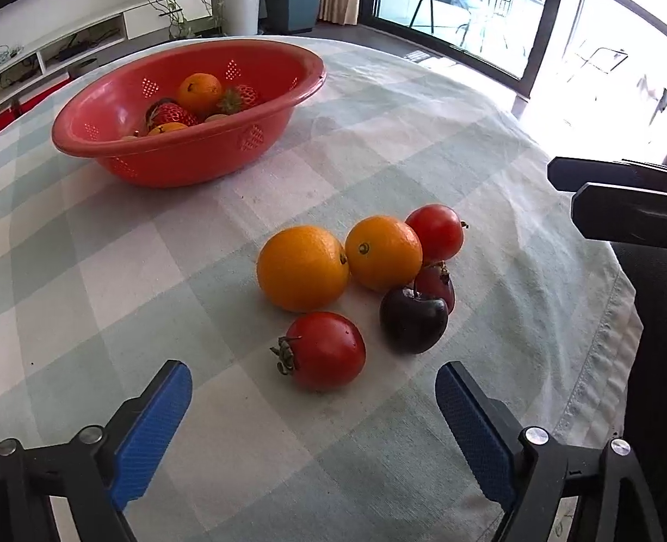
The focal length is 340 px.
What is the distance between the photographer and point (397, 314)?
0.453 ft

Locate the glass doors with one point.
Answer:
[513,11]

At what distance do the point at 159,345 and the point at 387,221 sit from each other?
12.1 centimetres

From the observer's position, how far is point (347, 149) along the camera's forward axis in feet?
0.769

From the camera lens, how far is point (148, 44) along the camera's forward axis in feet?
5.117

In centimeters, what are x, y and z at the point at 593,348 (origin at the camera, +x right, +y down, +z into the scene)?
(15.5, 4.5, 15.0)

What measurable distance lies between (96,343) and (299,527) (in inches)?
4.94

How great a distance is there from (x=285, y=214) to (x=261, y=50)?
165mm

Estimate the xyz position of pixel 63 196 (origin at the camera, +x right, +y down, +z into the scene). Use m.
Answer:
(-0.202, -0.058, 0.188)

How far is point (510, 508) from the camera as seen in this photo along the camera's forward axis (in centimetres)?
5.3

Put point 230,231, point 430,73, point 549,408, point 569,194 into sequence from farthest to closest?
point 430,73, point 569,194, point 230,231, point 549,408

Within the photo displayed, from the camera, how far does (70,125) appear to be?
155 millimetres

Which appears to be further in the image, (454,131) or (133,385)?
(454,131)

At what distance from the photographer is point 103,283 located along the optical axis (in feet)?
0.498

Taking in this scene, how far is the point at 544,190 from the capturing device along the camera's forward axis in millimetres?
240

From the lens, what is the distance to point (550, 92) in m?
1.699

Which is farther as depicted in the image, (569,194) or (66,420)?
(569,194)

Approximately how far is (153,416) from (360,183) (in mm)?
182
